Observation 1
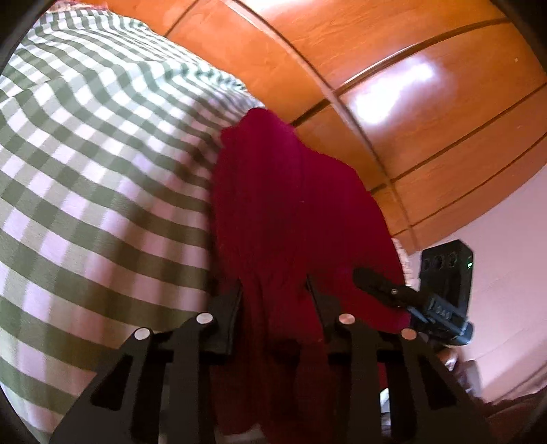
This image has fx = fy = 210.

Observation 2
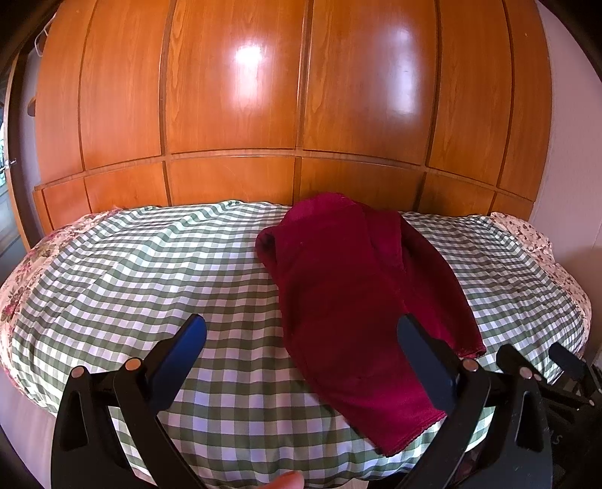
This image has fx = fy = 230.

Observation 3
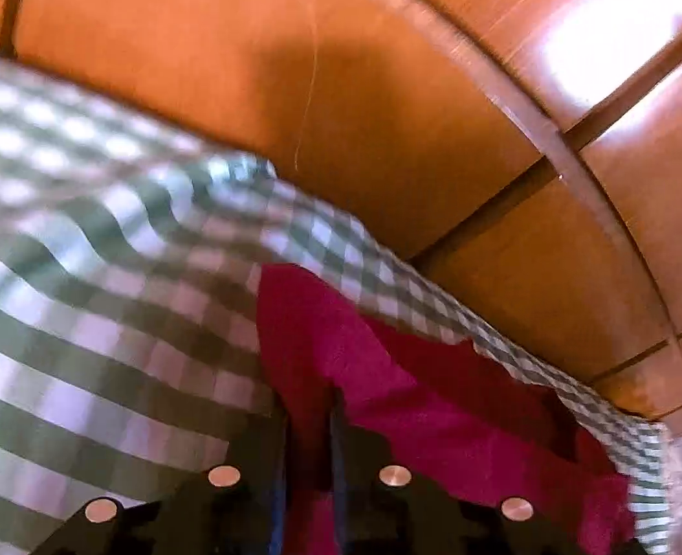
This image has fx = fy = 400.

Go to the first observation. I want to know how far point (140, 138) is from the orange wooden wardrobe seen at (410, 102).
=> 636mm
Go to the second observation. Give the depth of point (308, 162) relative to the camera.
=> 610mm
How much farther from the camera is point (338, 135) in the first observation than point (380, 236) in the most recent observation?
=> 213mm
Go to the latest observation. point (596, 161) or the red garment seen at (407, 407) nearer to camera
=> the red garment seen at (407, 407)
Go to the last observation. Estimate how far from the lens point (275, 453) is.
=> 88mm
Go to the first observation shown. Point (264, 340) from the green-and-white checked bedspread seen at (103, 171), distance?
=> 141mm
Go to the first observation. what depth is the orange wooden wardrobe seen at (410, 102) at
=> 418mm
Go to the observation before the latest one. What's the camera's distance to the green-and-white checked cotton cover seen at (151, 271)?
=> 369mm
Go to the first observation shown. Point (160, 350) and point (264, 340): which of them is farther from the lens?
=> point (264, 340)
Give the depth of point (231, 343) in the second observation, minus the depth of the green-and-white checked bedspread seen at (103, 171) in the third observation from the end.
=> 160mm
